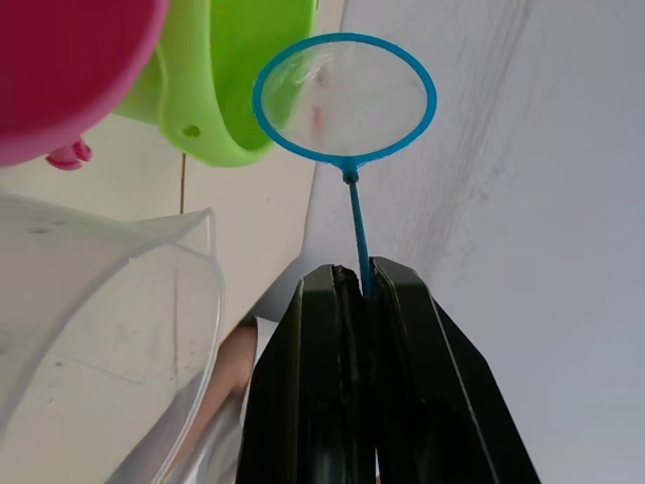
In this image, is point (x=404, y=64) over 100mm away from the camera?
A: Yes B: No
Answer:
A: Yes
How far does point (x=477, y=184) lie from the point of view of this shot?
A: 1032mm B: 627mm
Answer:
B: 627mm
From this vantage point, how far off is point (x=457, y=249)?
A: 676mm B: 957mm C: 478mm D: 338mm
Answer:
A: 676mm
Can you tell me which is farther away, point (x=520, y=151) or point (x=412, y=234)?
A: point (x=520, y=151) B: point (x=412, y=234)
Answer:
B: point (x=412, y=234)
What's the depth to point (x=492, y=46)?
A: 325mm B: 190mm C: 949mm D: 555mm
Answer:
D: 555mm
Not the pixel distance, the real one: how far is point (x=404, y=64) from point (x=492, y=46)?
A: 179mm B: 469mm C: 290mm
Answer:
B: 469mm
